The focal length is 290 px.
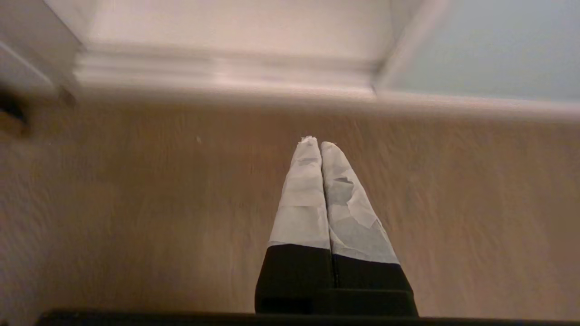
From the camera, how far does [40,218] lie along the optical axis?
2.156 feet

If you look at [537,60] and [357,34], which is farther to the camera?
[357,34]

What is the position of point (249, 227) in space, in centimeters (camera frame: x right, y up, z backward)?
(-10.0, -15.3, -69.9)

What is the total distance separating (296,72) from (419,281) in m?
0.605

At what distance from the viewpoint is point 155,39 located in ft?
2.382

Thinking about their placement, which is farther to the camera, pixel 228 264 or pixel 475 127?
pixel 475 127

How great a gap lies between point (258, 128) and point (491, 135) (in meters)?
0.672

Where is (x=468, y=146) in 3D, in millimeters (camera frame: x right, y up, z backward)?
(501, 51, -826)

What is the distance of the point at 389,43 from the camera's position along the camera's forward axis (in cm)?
78.3

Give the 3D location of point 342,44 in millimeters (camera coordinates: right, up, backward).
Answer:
(134, 319, -775)

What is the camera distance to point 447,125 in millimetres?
836

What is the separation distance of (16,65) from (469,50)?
921mm

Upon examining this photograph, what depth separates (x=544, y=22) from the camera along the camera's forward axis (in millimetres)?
500

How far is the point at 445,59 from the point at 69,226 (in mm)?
896

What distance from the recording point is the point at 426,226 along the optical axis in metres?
0.749

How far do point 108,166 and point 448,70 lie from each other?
0.816 m

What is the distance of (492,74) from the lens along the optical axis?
643mm

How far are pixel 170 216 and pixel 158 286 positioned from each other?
15.4cm

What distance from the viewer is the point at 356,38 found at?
0.783 meters

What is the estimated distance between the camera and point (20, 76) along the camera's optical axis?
63.8cm
